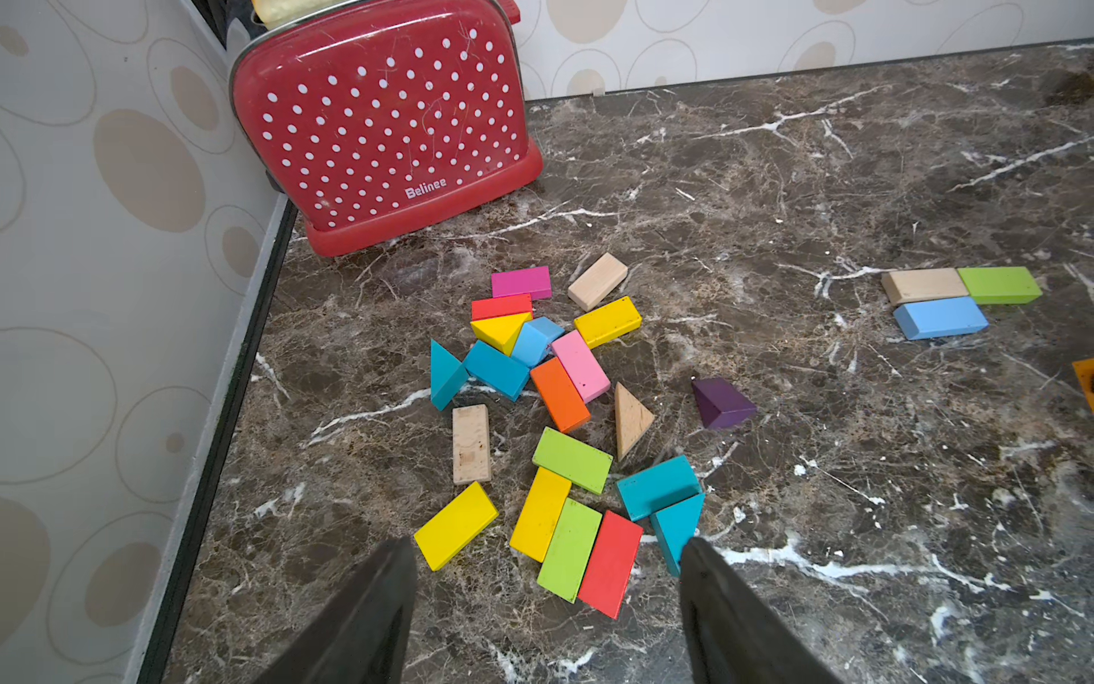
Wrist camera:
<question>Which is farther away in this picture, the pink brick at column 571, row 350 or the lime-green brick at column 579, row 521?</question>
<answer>the pink brick</answer>
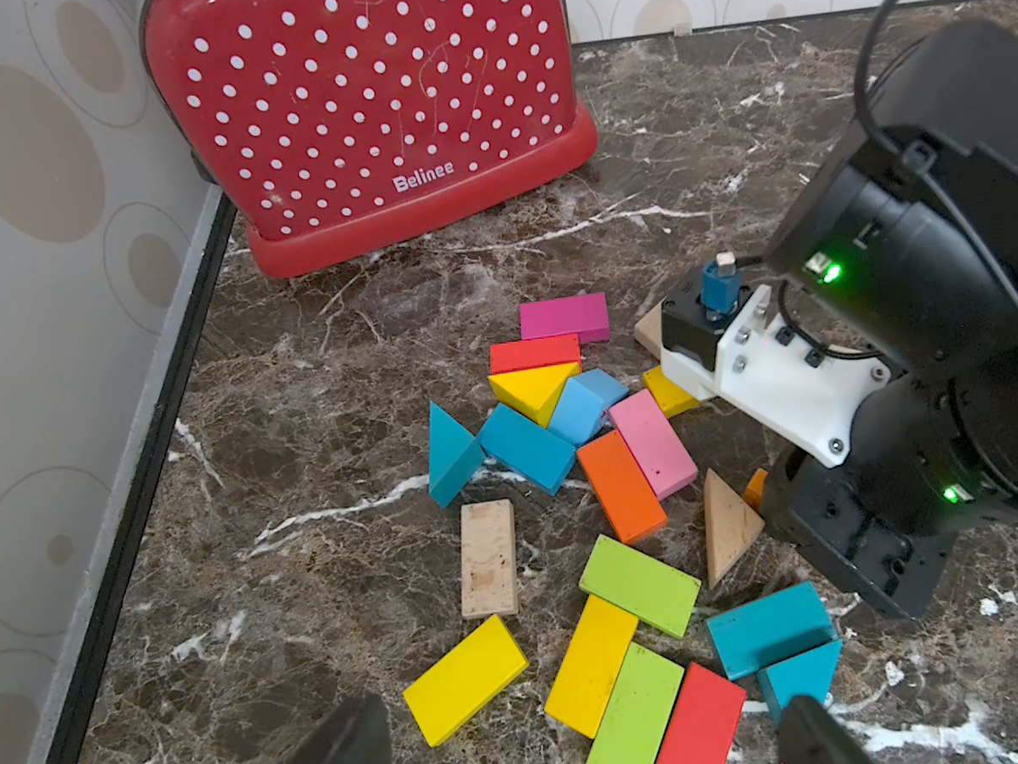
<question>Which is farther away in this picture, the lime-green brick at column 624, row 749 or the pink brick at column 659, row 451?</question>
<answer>the pink brick</answer>
